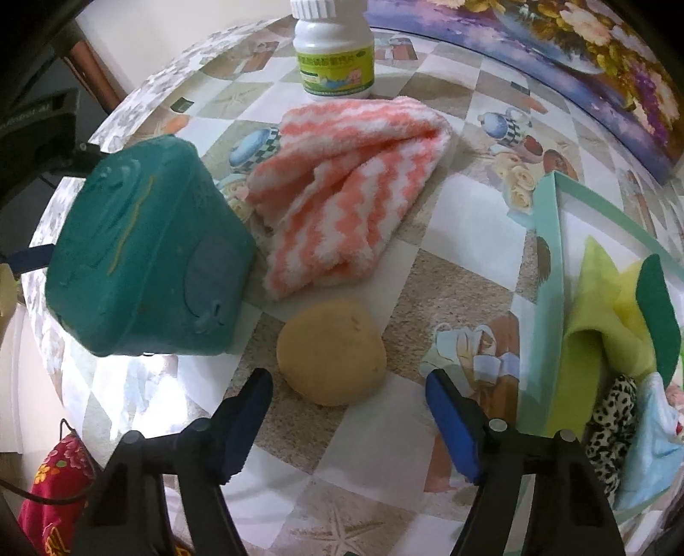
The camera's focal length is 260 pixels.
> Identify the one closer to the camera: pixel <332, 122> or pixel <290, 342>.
Pixel <290, 342>
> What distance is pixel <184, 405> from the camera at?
~12 centimetres
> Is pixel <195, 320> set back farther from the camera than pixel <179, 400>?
No
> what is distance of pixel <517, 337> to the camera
~12 centimetres
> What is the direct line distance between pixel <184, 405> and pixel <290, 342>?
~8 centimetres
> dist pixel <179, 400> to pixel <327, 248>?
~12 centimetres
